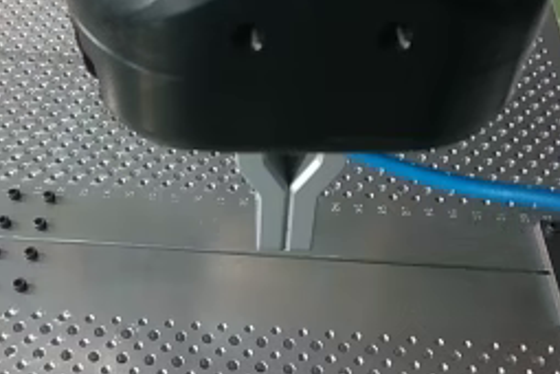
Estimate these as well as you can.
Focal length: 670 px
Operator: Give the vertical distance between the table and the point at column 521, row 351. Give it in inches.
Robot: 0.0
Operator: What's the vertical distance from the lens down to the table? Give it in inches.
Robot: 17.3
